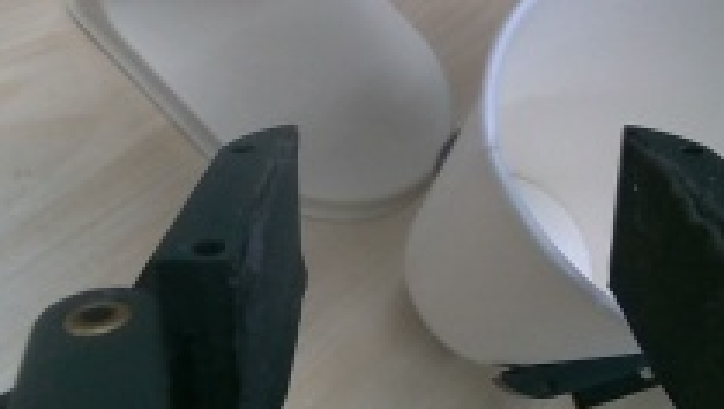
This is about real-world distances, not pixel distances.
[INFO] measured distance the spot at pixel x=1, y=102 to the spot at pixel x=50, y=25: 3.3 centimeters
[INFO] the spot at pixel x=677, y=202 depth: 8.4 centimeters
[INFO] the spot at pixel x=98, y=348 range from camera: 6.7 centimeters
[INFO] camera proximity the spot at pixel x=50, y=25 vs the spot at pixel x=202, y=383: the spot at pixel x=202, y=383
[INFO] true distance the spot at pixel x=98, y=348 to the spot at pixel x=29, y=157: 17.1 centimeters
